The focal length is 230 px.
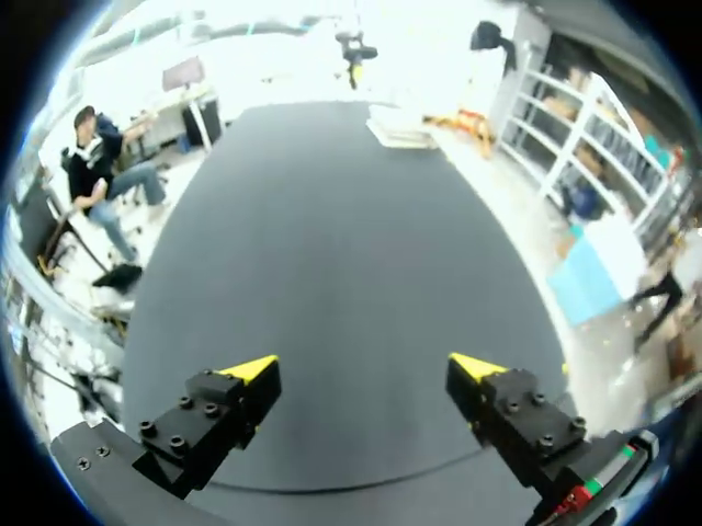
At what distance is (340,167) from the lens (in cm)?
47.0

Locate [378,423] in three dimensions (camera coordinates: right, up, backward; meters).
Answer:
(0.017, -0.161, -0.212)

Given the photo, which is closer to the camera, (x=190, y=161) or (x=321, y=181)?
(x=321, y=181)

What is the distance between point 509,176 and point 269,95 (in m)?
2.987

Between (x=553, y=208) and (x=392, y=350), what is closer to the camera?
(x=392, y=350)

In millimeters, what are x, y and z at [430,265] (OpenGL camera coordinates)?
(102, 11, -341)

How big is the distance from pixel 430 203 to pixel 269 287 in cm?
33.1

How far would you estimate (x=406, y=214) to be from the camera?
0.402 meters

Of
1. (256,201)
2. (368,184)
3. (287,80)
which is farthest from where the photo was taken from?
(287,80)

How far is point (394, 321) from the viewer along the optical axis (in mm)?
284

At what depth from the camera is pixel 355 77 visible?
0.496 metres

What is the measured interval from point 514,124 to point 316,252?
159.39 inches

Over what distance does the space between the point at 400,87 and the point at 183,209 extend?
277.7 centimetres

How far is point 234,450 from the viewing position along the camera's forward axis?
16.9cm

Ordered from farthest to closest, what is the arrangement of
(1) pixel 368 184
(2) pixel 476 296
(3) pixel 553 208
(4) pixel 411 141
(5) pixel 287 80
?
1. (3) pixel 553 208
2. (5) pixel 287 80
3. (4) pixel 411 141
4. (1) pixel 368 184
5. (2) pixel 476 296

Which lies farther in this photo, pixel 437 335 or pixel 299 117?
pixel 299 117

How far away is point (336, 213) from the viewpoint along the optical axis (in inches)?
15.06

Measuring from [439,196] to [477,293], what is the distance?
22.9 cm

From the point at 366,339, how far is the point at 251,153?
0.522 meters

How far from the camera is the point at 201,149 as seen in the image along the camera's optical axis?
2.026 meters

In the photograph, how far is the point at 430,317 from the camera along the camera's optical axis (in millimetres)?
292

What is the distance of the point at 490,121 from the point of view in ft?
8.413

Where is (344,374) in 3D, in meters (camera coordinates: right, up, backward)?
(-0.019, -0.111, -0.241)
